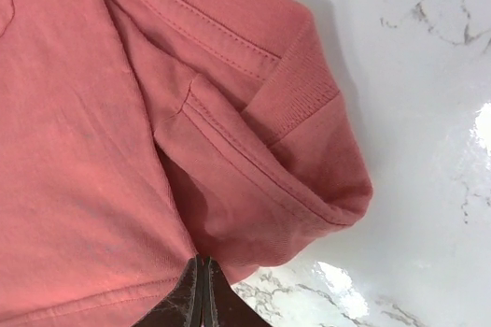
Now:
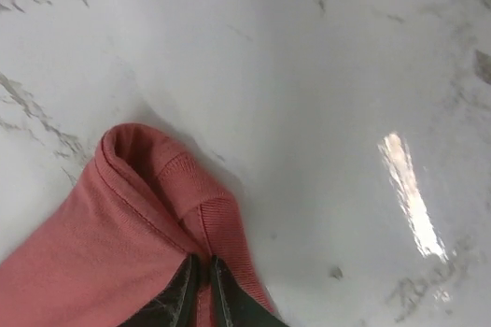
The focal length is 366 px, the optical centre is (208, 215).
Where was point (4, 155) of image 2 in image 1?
out of view
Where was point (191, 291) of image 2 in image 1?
on the gripper
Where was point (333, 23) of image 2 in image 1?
out of view
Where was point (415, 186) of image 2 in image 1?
out of view
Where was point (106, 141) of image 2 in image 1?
out of view
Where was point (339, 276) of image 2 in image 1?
out of view
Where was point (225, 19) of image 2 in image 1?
out of view
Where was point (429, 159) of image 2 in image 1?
out of view
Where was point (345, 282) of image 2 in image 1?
out of view
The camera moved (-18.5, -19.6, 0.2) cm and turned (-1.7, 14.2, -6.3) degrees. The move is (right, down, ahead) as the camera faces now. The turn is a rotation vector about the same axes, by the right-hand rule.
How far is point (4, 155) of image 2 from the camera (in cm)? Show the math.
In image 1: out of view, so can't triangulate
Estimated depth ≈ 16.9 cm
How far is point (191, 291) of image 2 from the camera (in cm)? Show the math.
In image 1: it moves with the camera, so can't triangulate
Estimated depth ≈ 11.5 cm
